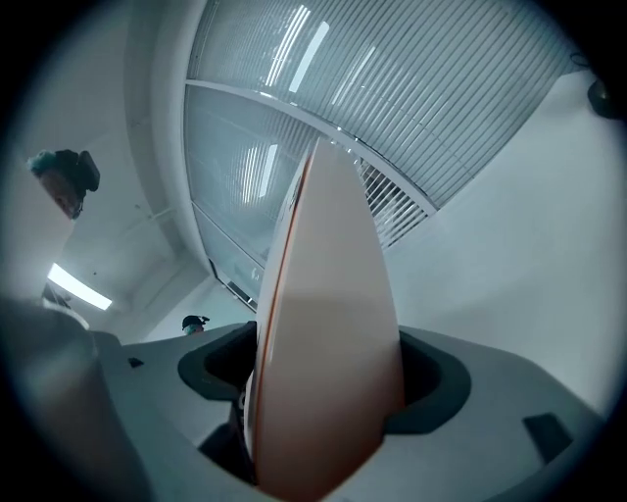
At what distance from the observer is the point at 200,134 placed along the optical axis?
657 millimetres

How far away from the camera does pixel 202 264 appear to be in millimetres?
2526

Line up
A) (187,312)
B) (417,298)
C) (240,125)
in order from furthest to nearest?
(187,312) > (240,125) > (417,298)

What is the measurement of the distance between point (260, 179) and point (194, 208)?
3.807ft

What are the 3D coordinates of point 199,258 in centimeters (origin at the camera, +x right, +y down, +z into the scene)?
(-218.9, 12.7, 238.0)

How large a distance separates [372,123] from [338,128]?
0.108 metres

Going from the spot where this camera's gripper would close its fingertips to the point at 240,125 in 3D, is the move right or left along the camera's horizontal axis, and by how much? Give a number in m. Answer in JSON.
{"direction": "left", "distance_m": 0.344}

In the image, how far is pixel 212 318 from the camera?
2257 millimetres

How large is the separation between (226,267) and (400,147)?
79.75 inches

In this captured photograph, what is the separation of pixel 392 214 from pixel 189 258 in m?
3.688

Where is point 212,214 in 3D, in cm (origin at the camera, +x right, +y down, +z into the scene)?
(-90.8, -33.1, 113.0)

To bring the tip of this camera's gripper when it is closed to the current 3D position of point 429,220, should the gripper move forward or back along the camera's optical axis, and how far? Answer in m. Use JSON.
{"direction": "forward", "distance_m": 0.294}

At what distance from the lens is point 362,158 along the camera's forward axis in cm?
40.5

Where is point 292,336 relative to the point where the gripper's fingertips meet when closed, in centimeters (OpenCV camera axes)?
(-0.1, -2.3, -5.8)

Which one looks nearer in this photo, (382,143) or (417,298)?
(417,298)

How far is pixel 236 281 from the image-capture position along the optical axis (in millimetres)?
1889

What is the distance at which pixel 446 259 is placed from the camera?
25.9cm

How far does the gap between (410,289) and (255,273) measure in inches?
51.29

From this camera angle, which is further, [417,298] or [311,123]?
[311,123]

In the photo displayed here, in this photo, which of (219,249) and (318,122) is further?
(219,249)

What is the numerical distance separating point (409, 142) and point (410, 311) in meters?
0.458

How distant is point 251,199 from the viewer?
79.2 centimetres

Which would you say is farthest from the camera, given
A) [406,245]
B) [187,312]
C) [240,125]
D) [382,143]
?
[187,312]

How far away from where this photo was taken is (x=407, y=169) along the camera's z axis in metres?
0.378

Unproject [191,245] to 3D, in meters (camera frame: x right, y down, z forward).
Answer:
(-2.204, -0.108, 2.187)

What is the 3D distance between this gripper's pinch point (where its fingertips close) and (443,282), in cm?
29.4

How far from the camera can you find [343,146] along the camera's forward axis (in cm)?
41.8
